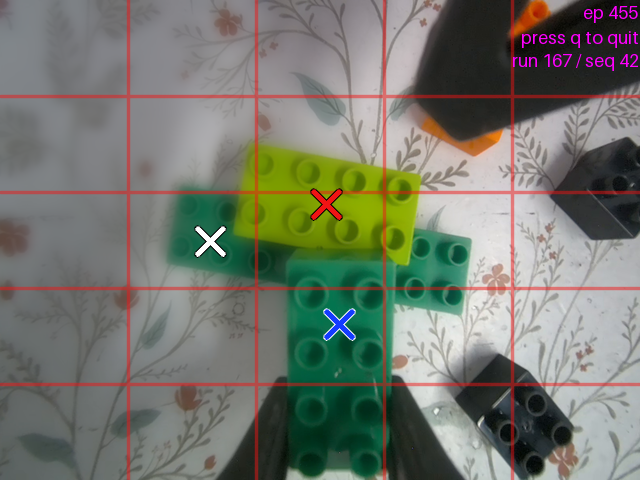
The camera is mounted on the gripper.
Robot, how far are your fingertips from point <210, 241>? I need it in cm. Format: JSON {"estimate_cm": 7.9}
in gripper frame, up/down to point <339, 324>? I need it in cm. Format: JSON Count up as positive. {"up_cm": 3.4}
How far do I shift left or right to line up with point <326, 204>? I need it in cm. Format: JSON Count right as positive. {"right_cm": -0.6}
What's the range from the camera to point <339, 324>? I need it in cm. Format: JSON {"estimate_cm": 7.5}
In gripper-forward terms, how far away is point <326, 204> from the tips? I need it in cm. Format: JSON {"estimate_cm": 2.6}
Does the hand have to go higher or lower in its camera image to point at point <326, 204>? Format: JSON {"estimate": "up"}
